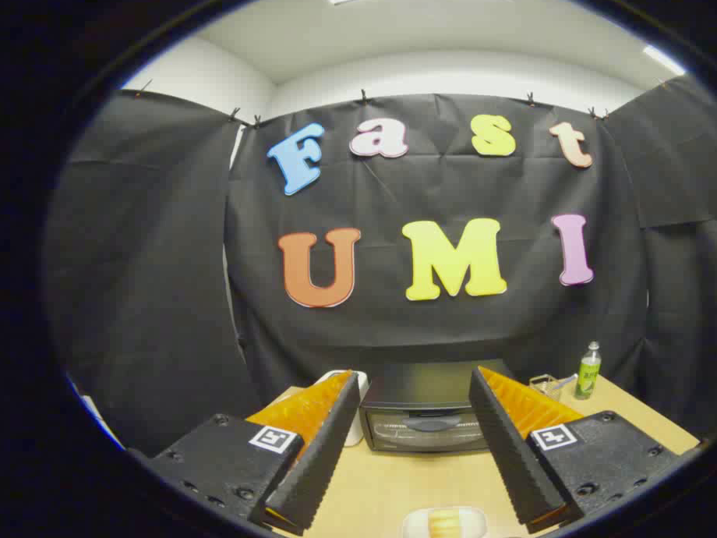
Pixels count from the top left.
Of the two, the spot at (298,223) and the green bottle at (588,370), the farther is the spot at (298,223).
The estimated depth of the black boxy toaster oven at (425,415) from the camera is 380 mm.
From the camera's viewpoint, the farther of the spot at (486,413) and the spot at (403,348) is the spot at (403,348).
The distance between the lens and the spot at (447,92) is 929 mm.
